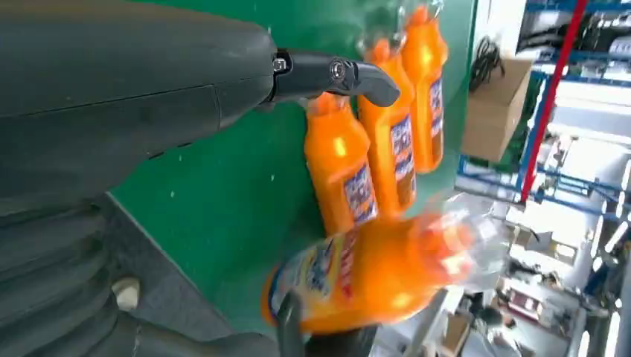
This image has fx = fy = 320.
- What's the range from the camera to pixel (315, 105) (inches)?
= 13.3
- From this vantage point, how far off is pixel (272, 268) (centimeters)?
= 40.0
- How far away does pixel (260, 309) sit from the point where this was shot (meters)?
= 0.399
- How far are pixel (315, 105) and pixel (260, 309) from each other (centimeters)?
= 25.8
